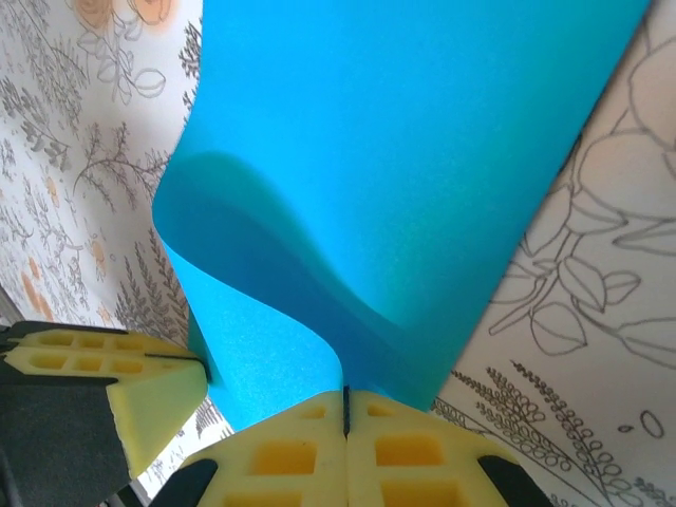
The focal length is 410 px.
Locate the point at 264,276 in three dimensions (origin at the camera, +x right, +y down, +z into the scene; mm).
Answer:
(-22, 7, 120)

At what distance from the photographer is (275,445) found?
0.069 m

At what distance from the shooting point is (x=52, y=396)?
12.1cm

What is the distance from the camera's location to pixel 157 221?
0.463 feet

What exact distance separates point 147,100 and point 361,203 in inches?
3.64

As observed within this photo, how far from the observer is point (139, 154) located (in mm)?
151

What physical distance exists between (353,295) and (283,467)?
41 millimetres

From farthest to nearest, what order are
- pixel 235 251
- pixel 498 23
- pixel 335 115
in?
pixel 235 251
pixel 335 115
pixel 498 23

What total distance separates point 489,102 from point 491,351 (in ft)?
0.148

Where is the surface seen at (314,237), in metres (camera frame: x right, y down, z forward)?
(-0.007, -0.004, 0.102)

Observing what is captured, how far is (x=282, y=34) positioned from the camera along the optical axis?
3.51 inches

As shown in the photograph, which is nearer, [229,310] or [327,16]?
[327,16]

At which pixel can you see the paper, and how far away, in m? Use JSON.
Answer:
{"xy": [401, 158], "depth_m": 0.079}

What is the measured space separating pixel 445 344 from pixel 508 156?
4.0 cm

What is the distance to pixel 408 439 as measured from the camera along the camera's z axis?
70mm

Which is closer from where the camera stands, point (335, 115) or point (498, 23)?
point (498, 23)

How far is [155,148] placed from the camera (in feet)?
0.465

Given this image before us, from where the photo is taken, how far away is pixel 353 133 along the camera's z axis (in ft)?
0.280
